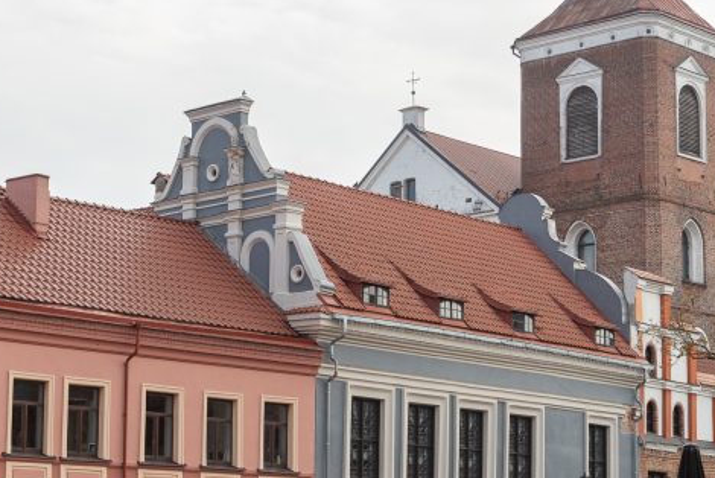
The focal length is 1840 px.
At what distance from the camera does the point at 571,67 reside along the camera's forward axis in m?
67.7

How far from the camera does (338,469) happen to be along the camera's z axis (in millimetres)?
40121

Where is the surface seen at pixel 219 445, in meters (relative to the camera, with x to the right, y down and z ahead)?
(-2.88, 4.31, 38.51)

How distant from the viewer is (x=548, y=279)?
49461mm

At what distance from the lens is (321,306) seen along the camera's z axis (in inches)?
1578

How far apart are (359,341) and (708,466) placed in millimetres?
16415

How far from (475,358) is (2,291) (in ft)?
41.6

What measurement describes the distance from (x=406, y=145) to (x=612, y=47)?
29.6 ft

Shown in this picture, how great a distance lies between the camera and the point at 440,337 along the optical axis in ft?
139

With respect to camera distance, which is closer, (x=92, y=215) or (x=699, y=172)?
(x=92, y=215)

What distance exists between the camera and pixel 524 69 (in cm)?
6956

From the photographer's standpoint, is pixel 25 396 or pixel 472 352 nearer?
pixel 25 396

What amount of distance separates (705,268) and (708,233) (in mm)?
1342

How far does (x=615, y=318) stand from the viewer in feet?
161

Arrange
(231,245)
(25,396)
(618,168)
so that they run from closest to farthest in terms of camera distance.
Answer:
(25,396)
(231,245)
(618,168)

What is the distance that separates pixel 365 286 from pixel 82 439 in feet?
27.7

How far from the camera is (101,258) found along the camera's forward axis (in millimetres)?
38758

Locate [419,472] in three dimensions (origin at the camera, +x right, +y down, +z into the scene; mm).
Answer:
(1405, 5333, 41922)

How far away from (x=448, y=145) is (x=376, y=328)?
101ft

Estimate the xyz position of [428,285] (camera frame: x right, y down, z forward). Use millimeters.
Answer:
(1687, 1106, 43892)

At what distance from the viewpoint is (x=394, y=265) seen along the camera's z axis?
44.0 m

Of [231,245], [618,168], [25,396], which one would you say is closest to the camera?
[25,396]

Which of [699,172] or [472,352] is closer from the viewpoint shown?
[472,352]
